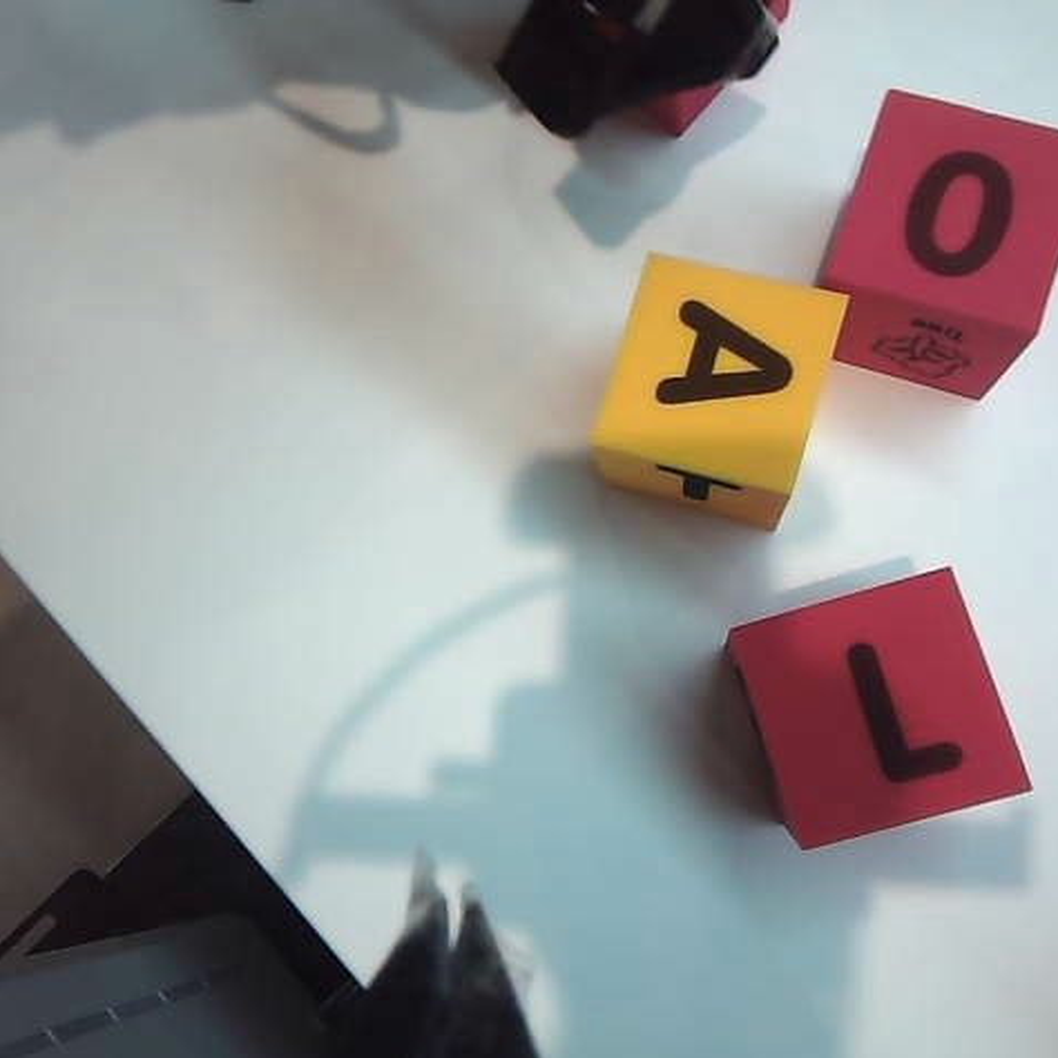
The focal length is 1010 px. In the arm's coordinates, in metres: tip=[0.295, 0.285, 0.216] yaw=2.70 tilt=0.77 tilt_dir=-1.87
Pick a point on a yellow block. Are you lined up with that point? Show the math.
Yellow block: at (715, 389)
Where the gripper would land, going straight down: (610, 815)
Error right in the image ≈ 0.028 m
Error up in the image ≈ 0.102 m
Image right, in the arm's axes = (cos(yaw), sin(yaw)) = (cos(2.70), sin(2.70)) = (-0.904, 0.427)
Image up, in the arm's axes = (-sin(yaw), cos(yaw)) = (-0.427, -0.904)
Move = error right × image right + error up × image up = 0.028 × (-0.904, 0.427) + 0.102 × (-0.427, -0.904) = (-0.069, -0.080) m
Target = tip + move = (0.295, 0.285) + (-0.069, -0.080) = (0.226, 0.205) m
Distance to move = √((-0.069)² + (-0.080)²) = 0.106 m
Lined up (within 0.02 m)? 0.106 ≥ 0.02, so no
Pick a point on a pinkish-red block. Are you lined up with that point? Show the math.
Pinkish-red block: at (947, 246)
Where the gripper would land, going straight down: (610, 815)
Error right in the image ≈ 0.083 m
Error up in the image ≈ 0.134 m
Image right, in the arm's axes = (cos(yaw), sin(yaw)) = (cos(2.70), sin(2.70)) = (-0.904, 0.427)
Image up, in the arm's axes = (-sin(yaw), cos(yaw)) = (-0.427, -0.904)
Move = error right × image right + error up × image up = 0.083 × (-0.904, 0.427) + 0.134 × (-0.427, -0.904) = (-0.132, -0.086) m
Target = tip + move = (0.295, 0.285) + (-0.132, -0.086) = (0.163, 0.199) m
Distance to move = √((-0.132)² + (-0.086)²) = 0.158 m
Lined up (within 0.02 m)? 0.158 ≥ 0.02, so no
